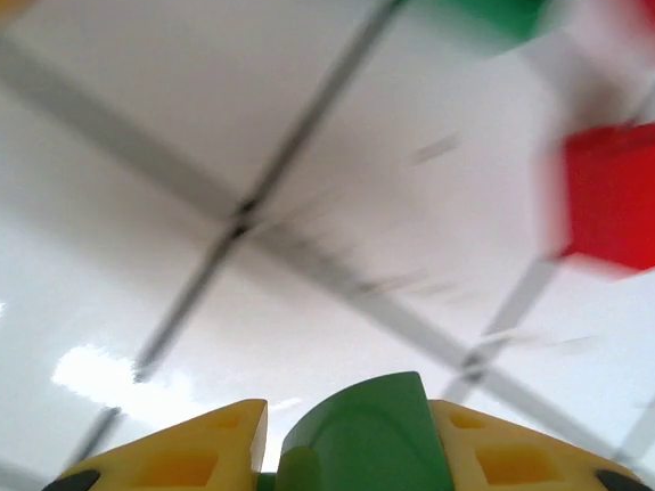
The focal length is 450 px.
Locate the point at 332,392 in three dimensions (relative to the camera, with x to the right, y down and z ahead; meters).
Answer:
(0.002, 0.050, 0.151)

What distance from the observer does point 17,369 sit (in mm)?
123

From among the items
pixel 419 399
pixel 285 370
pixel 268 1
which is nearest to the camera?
pixel 419 399

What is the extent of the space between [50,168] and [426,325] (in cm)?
12.2

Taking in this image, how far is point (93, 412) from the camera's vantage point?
131 millimetres

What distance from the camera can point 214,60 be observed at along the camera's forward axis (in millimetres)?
122

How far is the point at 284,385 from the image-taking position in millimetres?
146

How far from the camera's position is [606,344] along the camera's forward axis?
18.0 cm

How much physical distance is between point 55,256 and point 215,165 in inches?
1.94

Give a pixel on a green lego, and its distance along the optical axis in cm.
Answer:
[358,433], 7.2 cm

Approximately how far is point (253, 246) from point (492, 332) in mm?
93

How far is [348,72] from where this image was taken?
0.132 m

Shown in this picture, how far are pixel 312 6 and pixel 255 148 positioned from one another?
0.042m

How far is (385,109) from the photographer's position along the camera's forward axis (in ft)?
0.448

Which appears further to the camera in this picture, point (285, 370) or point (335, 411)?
point (285, 370)

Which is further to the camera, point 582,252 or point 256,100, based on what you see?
point 582,252

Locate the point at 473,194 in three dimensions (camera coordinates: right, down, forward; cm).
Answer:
(4.9, -1.7, 15.0)

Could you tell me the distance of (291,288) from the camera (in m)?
0.140
